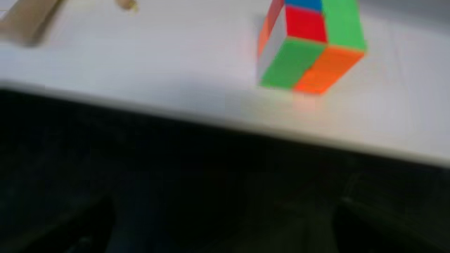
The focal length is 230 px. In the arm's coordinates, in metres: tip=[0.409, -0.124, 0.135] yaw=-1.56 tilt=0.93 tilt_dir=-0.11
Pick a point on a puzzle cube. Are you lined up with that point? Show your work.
Puzzle cube: at (311, 43)
Where the gripper would land if it went straight down: (201, 216)
Offset right in the picture: about 0.044 m
Offset up in the picture: about 0.084 m
Picture right, in the arm's axes = (cos(yaw), sin(yaw)) = (cos(-1.56), sin(-1.56)) = (0.011, -1.000)
Picture up, in the arm's axes = (-sin(yaw), cos(yaw)) = (1.000, 0.011)
Move = offset right * picture right + offset up * picture up = 0.044 * (0.011, -1.000) + 0.084 * (1.000, 0.011) = (0.084, -0.043) m
Target = tip + move = (0.409, -0.124) + (0.084, -0.043) = (0.493, -0.167) m
Length of the move = sqrt(0.084^2 + (-0.043)^2) = 0.094 m
Lined up (within 0.02 m)? 0.094 >= 0.02, so no
